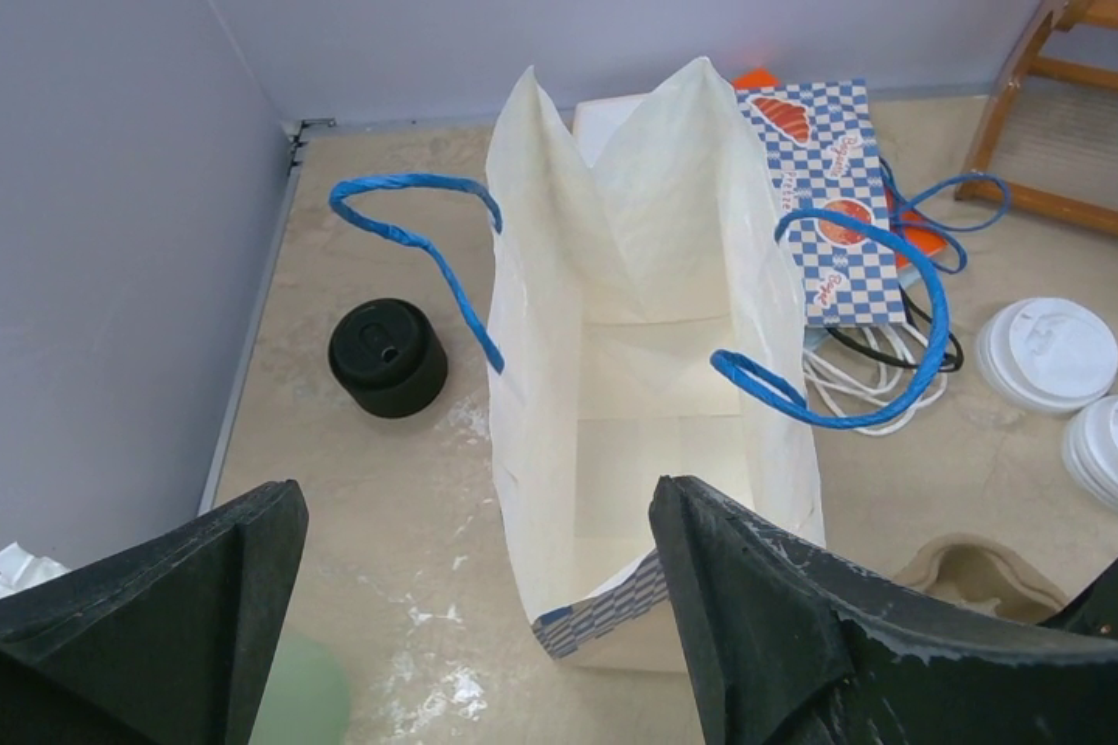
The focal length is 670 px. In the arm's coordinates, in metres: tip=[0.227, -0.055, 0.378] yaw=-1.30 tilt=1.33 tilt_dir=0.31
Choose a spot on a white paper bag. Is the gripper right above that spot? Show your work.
White paper bag: at (646, 275)
Where the gripper would land: (577, 661)
Gap right in the picture: about 0.061 m
Gap up in the picture: about 0.217 m
Picture right, in the arm's axes = (cos(yaw), sin(yaw)) = (cos(-1.30), sin(-1.30)) = (0.267, -0.964)
Picture up, in the arm's axes = (-sin(yaw), cos(yaw)) = (0.964, 0.267)
Move = gap right * picture right + gap up * picture up = 0.061 * (0.267, -0.964) + 0.217 * (0.964, 0.267) = (0.225, -0.001) m
Goal = tip + move = (0.227, -0.055) + (0.225, -0.001) = (0.452, -0.056) m
Length of the move = sqrt(0.225^2 + (-0.001)^2) = 0.225 m
Lined up (within 0.02 m)? 0.225 >= 0.02, so no
